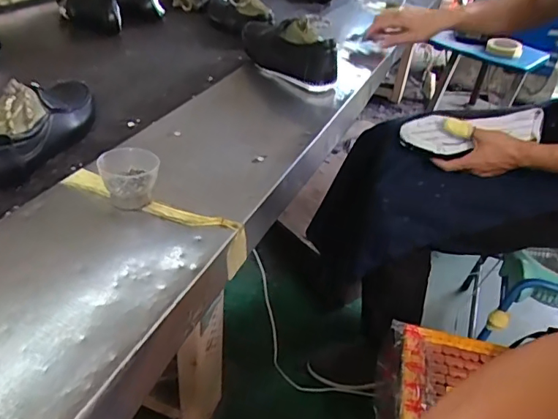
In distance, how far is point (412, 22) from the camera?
903mm

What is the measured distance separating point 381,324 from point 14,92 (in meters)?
0.846

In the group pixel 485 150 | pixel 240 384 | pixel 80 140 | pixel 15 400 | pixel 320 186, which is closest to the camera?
pixel 15 400

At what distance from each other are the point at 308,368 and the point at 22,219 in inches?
31.42

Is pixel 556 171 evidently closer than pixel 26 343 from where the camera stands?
No

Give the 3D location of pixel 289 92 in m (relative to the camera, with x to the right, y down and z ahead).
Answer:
(0.019, -0.207, 0.872)

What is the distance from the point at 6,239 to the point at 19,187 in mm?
163

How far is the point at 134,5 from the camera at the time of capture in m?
1.234

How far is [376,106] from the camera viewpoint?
210.0cm

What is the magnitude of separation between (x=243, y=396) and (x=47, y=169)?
654mm

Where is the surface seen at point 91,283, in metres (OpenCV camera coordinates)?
(-0.173, 0.069, 0.461)

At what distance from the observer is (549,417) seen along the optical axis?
1.166 ft

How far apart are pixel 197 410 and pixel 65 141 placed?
0.601m

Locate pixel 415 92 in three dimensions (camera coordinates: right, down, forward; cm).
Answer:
(58.0, -49.4, 206.3)

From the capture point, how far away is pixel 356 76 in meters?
1.028

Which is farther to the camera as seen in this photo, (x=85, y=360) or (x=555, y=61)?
(x=555, y=61)

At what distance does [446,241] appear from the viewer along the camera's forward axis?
896 millimetres

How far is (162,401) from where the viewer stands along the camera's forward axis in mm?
992

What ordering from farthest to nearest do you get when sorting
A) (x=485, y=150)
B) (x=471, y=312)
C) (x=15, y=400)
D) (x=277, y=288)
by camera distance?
(x=277, y=288) → (x=471, y=312) → (x=485, y=150) → (x=15, y=400)

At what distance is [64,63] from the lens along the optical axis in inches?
39.69

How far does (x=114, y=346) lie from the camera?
409 mm

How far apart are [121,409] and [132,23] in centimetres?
95.3

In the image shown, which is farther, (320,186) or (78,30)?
(320,186)
